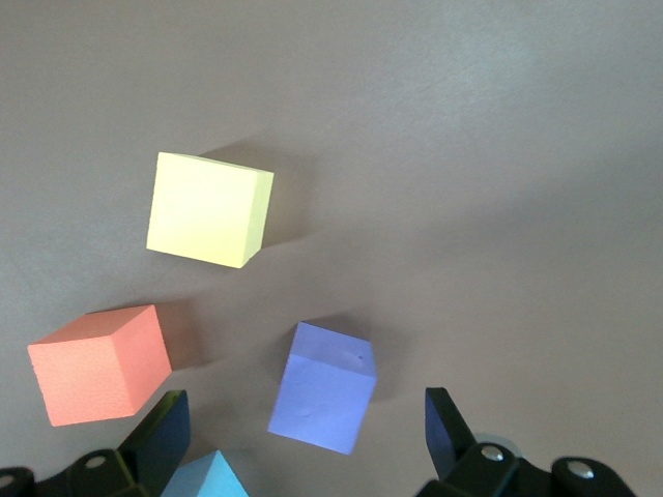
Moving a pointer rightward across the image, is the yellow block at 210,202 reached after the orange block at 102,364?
yes
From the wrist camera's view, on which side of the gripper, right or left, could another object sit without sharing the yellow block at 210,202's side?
right
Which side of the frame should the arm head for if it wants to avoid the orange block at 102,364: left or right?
right
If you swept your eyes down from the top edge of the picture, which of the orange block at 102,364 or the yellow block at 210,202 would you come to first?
the yellow block
